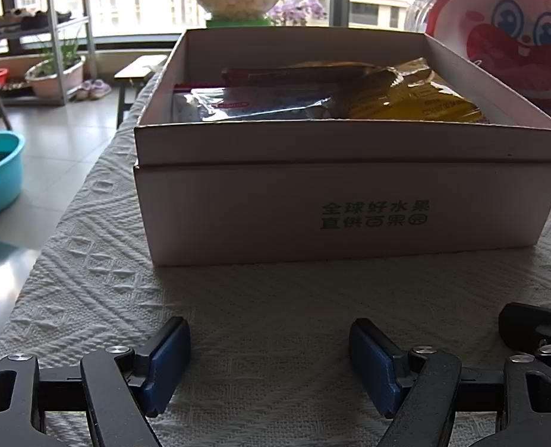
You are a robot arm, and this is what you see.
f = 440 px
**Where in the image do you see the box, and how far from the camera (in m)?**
<345, 212>, 0.177 m

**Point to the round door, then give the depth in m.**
I can't see the round door here.

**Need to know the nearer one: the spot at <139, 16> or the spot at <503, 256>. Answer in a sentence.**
Of the spot at <503, 256> and the spot at <139, 16>, the one nearer the lens is the spot at <503, 256>.

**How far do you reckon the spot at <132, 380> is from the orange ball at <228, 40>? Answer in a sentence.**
I can't answer that: there isn't an orange ball in the photo.

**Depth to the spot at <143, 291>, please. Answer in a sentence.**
The spot at <143, 291> has a depth from the camera of 0.177 m.

